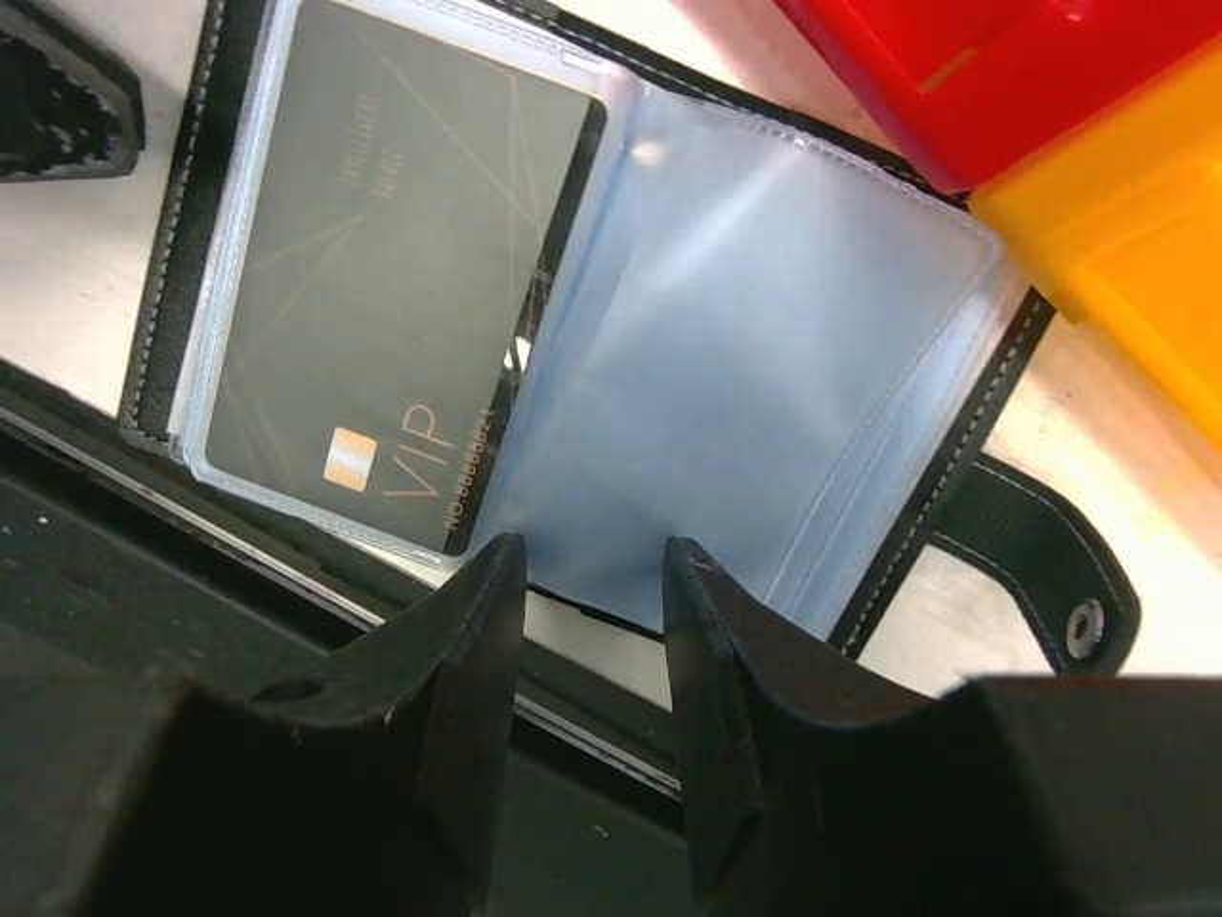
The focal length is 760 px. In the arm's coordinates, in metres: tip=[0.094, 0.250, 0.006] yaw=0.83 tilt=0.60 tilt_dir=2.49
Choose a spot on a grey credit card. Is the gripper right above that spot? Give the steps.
Grey credit card: pixel (426, 172)
Where the gripper would land: (592, 550)
Offset right in the picture: about -0.029 m
Offset up in the picture: about 0.070 m
Picture right, in the arm's axes = (cos(yaw), sin(yaw)) = (cos(0.83), sin(0.83)) = (0.675, 0.738)
Picture up, in the arm's axes = (-sin(yaw), cos(yaw)) = (-0.738, 0.675)
Move = offset right * picture right + offset up * picture up = -0.029 * (0.675, 0.738) + 0.070 * (-0.738, 0.675) = (-0.071, 0.026) m
Goal = tip + move = (0.094, 0.250) + (-0.071, 0.026) = (0.023, 0.276) m
Distance to move = sqrt((-0.071)^2 + 0.026^2) = 0.076 m
Lined up (within 0.02 m)? 0.076 >= 0.02, so no
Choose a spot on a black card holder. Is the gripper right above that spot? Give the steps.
Black card holder: pixel (1051, 558)
Where the gripper would land: (592, 550)
Offset right in the picture: about 0.084 m
Offset up in the picture: about 0.004 m
Picture right, in the arm's axes = (cos(yaw), sin(yaw)) = (cos(0.83), sin(0.83)) = (0.675, 0.738)
Picture up, in the arm's axes = (-sin(yaw), cos(yaw)) = (-0.738, 0.675)
Move = offset right * picture right + offset up * picture up = 0.084 * (0.675, 0.738) + 0.004 * (-0.738, 0.675) = (0.054, 0.065) m
Goal = tip + move = (0.094, 0.250) + (0.054, 0.065) = (0.148, 0.315) m
Distance to move = sqrt(0.054^2 + 0.065^2) = 0.085 m
Lined up (within 0.02 m)? 0.085 >= 0.02, so no
